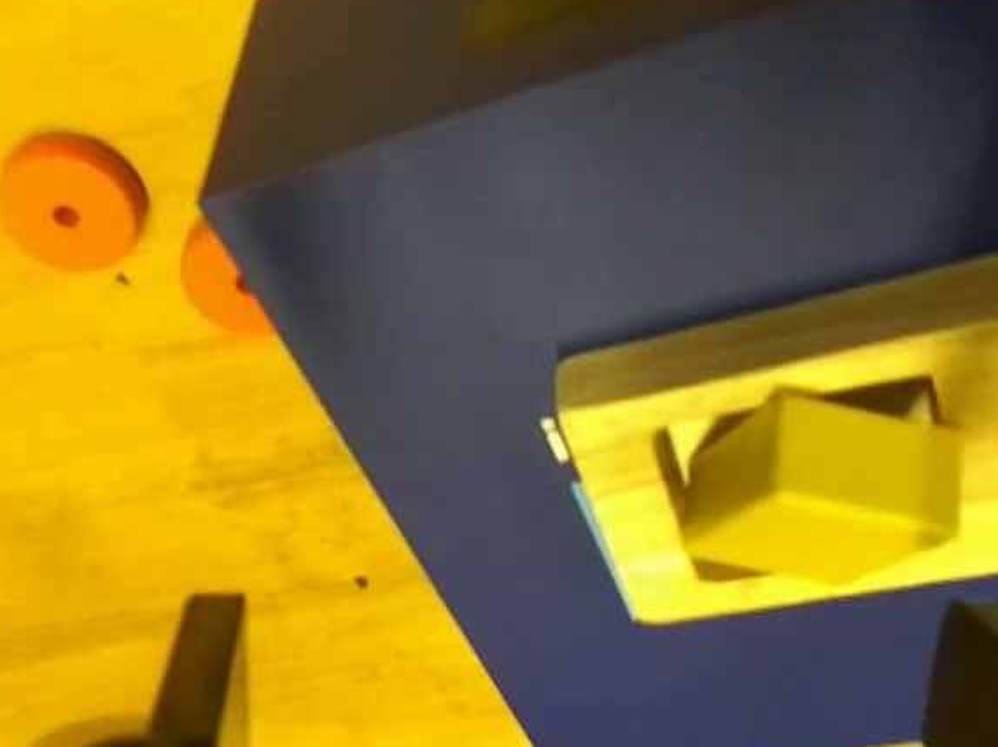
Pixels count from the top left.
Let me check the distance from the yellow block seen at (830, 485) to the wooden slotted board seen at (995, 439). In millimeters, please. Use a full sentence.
Taking depth into account, the yellow block seen at (830, 485) and the wooden slotted board seen at (995, 439) are 32 mm apart.

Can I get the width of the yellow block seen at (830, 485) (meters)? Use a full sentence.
The width across the yellow block seen at (830, 485) works out to 0.038 m.

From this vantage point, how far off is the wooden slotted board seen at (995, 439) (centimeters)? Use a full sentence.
Seen from the camera, the wooden slotted board seen at (995, 439) lies at a depth of 18.7 cm.

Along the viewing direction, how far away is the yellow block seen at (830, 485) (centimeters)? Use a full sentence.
The camera sees the yellow block seen at (830, 485) at a depth of 17.4 cm.

